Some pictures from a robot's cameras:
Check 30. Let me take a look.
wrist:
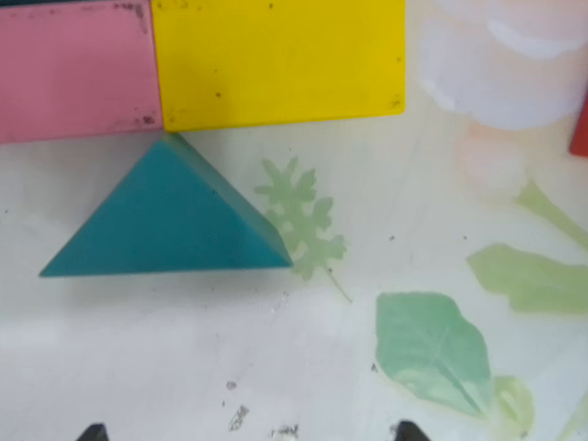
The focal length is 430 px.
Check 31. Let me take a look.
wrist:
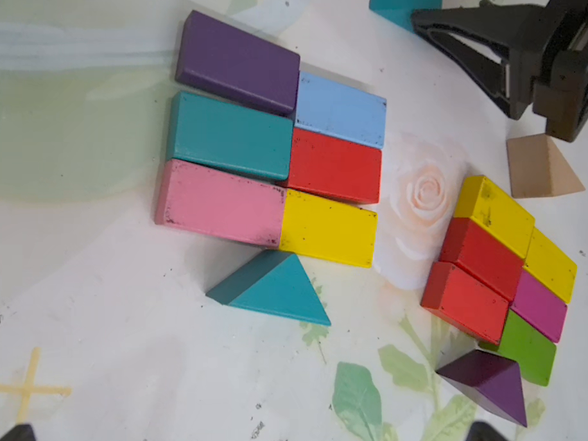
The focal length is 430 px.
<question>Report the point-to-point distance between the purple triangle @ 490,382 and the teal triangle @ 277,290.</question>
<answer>Estimated: 6.2 inches.</answer>
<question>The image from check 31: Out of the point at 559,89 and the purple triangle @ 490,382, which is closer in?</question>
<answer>The point at 559,89 sits closer.</answer>
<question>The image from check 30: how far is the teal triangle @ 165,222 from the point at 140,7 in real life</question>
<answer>It's about 1.8 inches.</answer>
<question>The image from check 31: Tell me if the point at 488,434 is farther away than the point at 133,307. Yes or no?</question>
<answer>no</answer>
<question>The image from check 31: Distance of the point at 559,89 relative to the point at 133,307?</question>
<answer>Around 8.9 inches.</answer>
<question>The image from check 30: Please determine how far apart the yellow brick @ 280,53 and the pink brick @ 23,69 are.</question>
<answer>2.4 inches or so.</answer>
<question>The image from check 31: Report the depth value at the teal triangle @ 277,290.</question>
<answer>It's 7.8 inches away.</answer>
